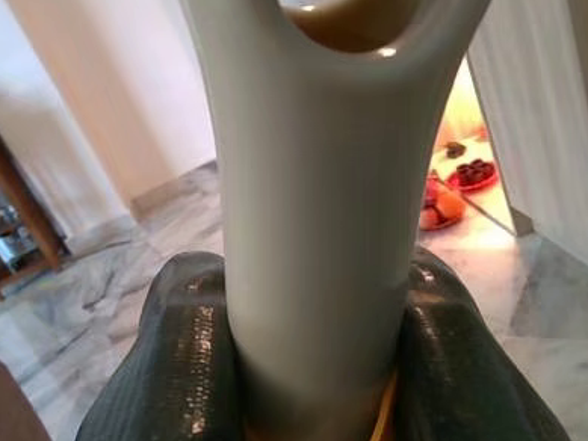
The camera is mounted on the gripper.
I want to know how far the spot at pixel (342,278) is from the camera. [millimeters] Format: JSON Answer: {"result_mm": 61}
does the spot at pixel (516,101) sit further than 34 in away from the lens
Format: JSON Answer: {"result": true}
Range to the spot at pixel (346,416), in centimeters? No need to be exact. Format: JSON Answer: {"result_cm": 7}
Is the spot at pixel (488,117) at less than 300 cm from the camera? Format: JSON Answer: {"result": true}
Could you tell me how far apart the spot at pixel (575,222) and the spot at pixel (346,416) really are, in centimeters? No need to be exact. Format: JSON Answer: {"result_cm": 126}
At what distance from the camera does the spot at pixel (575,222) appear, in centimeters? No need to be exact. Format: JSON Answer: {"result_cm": 121}
